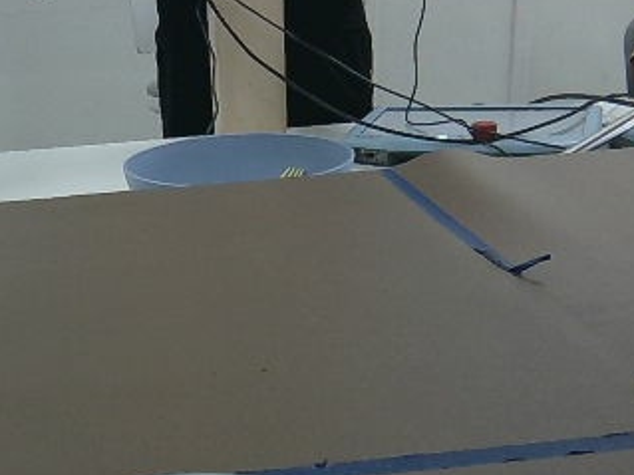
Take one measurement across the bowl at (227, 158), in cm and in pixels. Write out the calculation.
Real size ≈ 19.9 cm
Edge pixels: (123, 167), (351, 148)
Size in pixels = sqrt((351 - 123)^2 + (167 - 148)^2) = 229 px
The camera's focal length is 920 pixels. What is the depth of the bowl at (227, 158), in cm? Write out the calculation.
Distance from the camera = focal length * real size / size in pixels = 920 * 19.9 / 229 = 79.9 cm
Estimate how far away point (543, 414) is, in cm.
34.6
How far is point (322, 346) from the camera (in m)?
0.41
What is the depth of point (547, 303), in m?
0.44
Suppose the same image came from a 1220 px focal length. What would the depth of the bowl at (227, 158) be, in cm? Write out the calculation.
Distance from the camera = focal length * real size / size in pixels = 1220 * 19.9 / 229 = 106.0 cm
